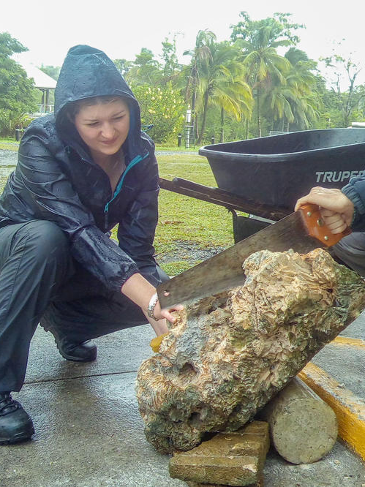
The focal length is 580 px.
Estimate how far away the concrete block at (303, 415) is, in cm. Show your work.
Opposite edges: (272, 398), (328, 453)
True size ≈ 28.1 cm
Size in pixels = sqrt((328 - 272)^2 + (453 - 398)^2) = 78 px
Depth = focal length * true size / size in pixels = 580 * 28.1 / 78 = 208.9 cm
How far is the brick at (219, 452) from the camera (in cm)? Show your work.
Opposite edges: (170, 458), (266, 458)
True size ≈ 31.7 cm
Size in pixels = 266 - 170 = 96 px
Depth = focal length * true size / size in pixels = 580 * 31.7 / 96 = 191.5 cm
